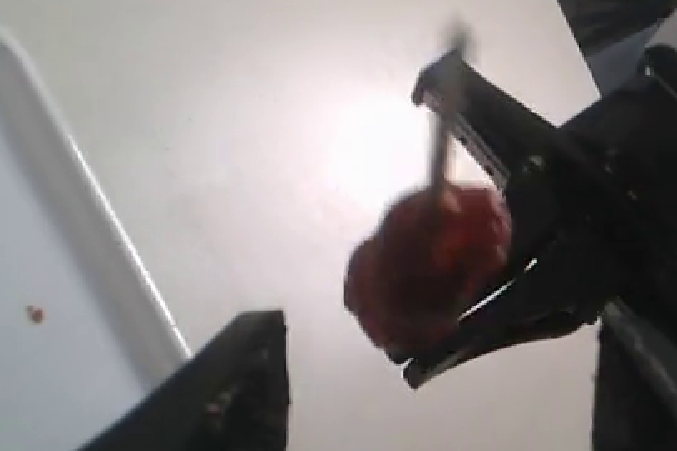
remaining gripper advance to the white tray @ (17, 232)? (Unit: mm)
168 mm

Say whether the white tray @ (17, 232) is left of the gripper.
yes

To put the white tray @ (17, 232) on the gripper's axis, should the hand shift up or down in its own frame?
down

